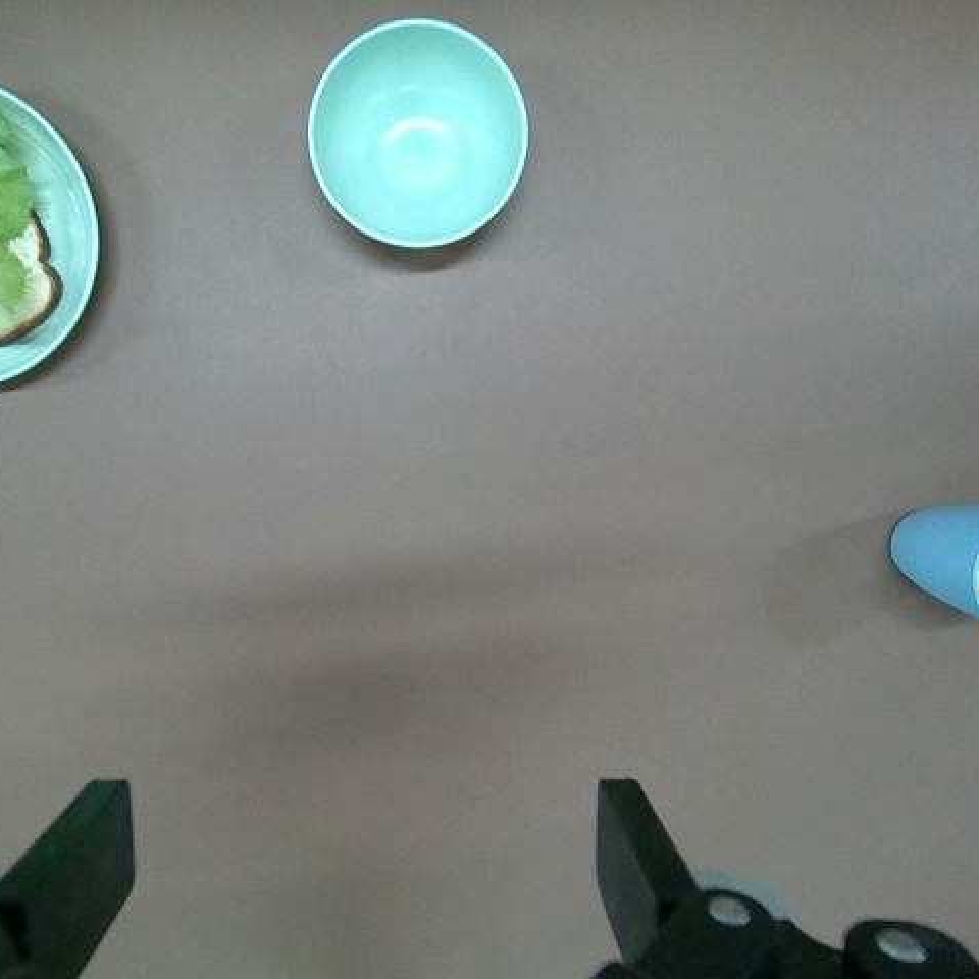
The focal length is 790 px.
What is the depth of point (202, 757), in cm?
58.8
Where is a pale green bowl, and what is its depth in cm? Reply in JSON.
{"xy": [417, 111], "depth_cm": 52.0}
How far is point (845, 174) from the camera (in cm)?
54.7
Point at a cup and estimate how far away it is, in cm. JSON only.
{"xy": [955, 551], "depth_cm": 50.8}
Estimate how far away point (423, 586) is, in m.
0.58
